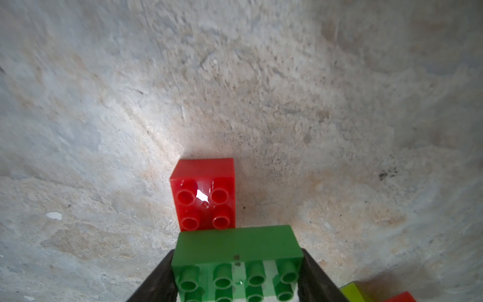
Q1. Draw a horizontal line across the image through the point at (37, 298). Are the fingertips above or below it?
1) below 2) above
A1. 2) above

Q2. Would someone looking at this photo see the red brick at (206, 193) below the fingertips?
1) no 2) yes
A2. 1) no

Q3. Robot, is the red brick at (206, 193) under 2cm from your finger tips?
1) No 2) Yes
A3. 1) No

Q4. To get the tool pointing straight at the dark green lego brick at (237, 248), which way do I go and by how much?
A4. 0.1cm right, then 1.5cm up.

